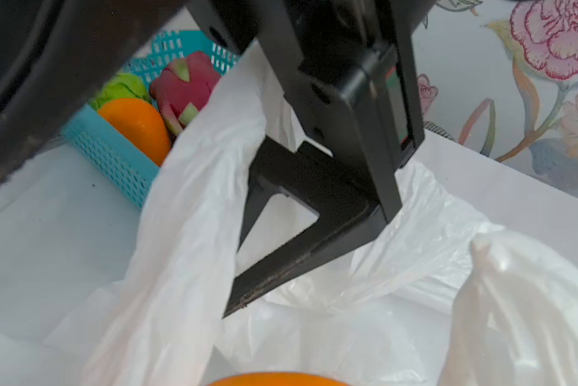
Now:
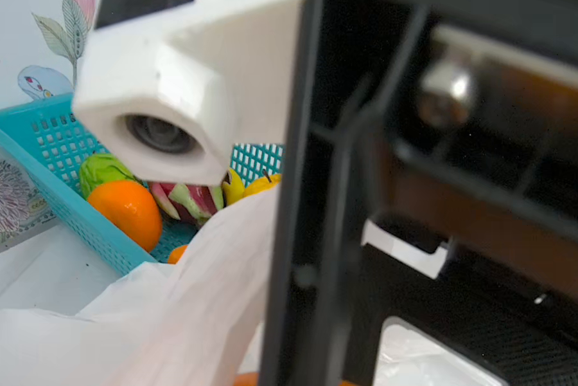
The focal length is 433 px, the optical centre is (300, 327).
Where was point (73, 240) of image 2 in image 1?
[80, 160]
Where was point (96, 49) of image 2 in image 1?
moved
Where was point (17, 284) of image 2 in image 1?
[22, 198]
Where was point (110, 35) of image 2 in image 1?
moved
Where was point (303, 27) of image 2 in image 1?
moved
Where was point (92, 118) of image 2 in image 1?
moved
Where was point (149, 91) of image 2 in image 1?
moved
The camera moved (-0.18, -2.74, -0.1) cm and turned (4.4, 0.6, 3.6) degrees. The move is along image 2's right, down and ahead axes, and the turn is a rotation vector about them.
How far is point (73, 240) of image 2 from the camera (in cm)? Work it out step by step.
Match in image 1: (80, 160)
Lens distortion: small, but non-square pixels can throw off triangulation
Estimated depth ≈ 48.6 cm
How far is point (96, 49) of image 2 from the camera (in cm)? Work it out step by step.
Match in image 1: it moved, so can't triangulate
Estimated depth ≈ 8.6 cm
